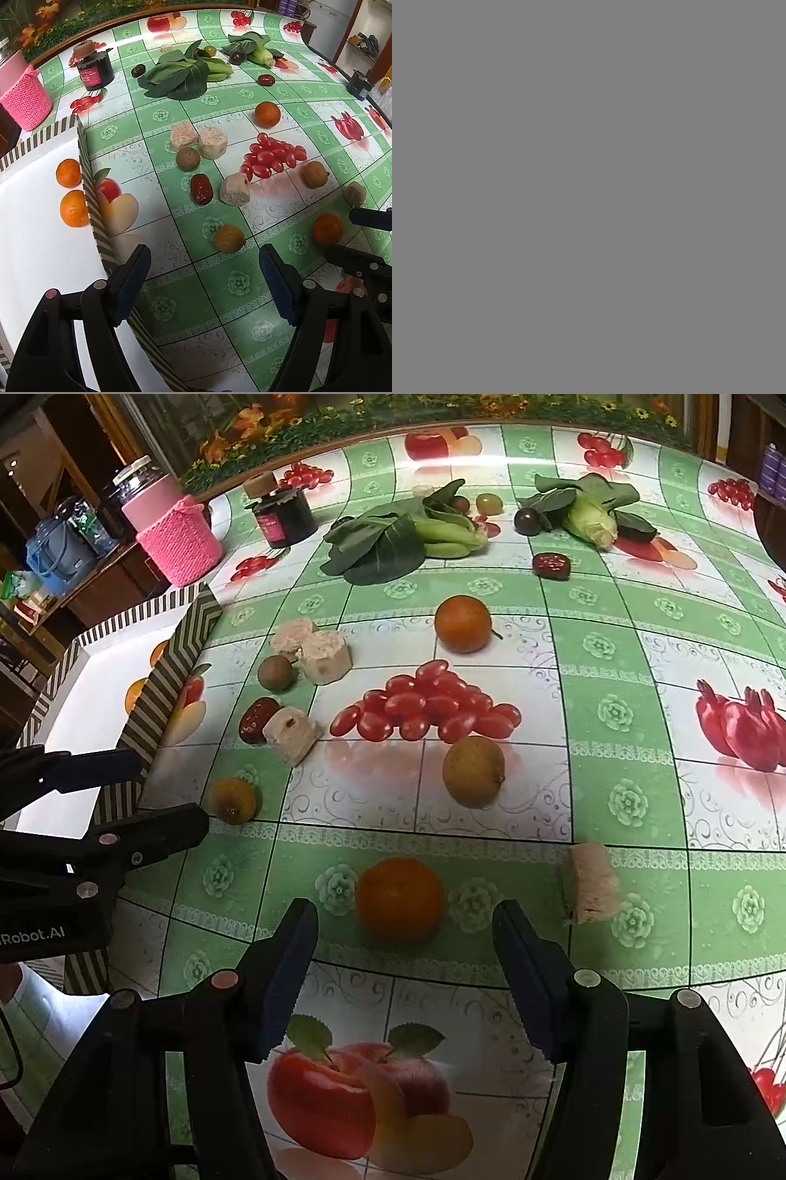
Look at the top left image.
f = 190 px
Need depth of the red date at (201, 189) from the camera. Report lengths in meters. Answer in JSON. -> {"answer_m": 0.158}
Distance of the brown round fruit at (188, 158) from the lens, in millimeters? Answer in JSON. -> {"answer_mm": 167}
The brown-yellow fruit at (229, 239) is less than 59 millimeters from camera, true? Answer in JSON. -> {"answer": false}
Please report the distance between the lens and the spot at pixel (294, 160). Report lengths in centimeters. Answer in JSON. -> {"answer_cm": 18.7}
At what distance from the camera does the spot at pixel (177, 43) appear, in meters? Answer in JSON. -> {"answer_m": 0.307}
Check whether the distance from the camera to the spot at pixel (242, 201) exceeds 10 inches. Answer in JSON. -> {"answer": false}
